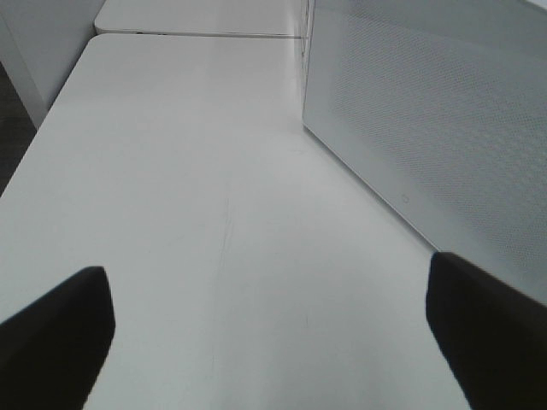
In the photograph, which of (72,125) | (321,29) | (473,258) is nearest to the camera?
(473,258)

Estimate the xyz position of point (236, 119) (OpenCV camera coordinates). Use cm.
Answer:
(-4.8, -9.2, 57.3)

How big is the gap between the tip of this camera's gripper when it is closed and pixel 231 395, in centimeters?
25.9

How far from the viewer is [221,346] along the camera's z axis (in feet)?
1.20

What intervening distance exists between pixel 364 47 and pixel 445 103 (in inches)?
3.92

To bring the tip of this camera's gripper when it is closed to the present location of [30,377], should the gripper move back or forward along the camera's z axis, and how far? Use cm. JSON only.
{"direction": "back", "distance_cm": 3.8}

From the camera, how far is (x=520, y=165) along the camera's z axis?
1.025ft

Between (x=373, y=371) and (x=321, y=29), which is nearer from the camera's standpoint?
(x=373, y=371)

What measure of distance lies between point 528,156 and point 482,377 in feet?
0.84

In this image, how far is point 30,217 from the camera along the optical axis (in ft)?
1.50

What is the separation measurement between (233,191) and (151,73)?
0.28 m

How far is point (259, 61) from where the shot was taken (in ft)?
2.19

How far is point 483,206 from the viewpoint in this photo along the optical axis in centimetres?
35.8

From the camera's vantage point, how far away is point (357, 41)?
406 mm

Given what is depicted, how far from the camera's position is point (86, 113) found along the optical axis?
577 millimetres

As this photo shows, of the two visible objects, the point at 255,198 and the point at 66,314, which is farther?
the point at 255,198

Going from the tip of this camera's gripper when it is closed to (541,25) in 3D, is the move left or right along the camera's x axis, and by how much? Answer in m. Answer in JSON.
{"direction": "right", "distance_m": 0.165}

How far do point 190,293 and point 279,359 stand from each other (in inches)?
4.04

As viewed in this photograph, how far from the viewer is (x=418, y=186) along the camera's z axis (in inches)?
16.41

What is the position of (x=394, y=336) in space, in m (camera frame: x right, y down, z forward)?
(0.108, 0.132, 0.374)

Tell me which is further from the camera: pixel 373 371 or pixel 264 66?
pixel 264 66

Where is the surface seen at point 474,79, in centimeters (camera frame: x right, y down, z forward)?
(15.1, -7.9, 31.6)

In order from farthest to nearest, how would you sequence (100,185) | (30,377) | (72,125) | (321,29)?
(72,125), (100,185), (321,29), (30,377)

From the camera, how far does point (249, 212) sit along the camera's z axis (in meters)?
0.47

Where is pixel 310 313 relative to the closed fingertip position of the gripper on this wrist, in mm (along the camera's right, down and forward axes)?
(36, 84, 266)

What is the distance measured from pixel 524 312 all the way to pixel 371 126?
0.37 m

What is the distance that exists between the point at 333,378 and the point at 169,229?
0.717 ft
